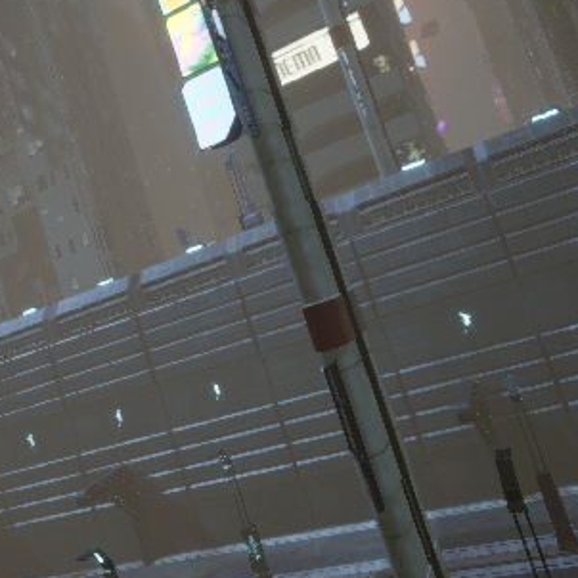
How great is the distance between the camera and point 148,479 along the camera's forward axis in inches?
1274

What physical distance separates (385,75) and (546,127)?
14.8 meters

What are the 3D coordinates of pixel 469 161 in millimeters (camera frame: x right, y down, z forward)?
(7647, -5499, 25625)

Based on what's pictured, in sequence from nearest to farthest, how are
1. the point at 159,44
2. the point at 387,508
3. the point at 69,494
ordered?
the point at 387,508 < the point at 69,494 < the point at 159,44

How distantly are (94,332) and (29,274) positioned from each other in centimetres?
2517

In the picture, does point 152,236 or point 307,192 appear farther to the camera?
point 152,236

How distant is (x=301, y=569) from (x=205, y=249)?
579 inches

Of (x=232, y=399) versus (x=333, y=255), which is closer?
(x=333, y=255)

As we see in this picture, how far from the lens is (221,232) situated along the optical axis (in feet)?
238

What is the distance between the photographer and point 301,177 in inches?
615

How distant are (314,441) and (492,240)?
472 inches

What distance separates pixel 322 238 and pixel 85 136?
4287 cm

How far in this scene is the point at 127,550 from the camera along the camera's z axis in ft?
110

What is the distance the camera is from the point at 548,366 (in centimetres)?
2502

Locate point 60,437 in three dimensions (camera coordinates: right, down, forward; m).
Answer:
(-12.50, 7.86, 34.37)

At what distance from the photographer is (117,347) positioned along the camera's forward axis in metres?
32.1

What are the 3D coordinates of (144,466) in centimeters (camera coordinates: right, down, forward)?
(-739, 878, 3235)

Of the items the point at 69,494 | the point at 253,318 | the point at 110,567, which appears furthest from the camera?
the point at 69,494

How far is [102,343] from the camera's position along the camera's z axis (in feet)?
107

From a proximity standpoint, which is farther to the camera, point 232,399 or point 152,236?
point 152,236

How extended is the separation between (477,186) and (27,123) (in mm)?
40261

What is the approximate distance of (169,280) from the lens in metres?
31.2

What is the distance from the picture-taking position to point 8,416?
116 ft
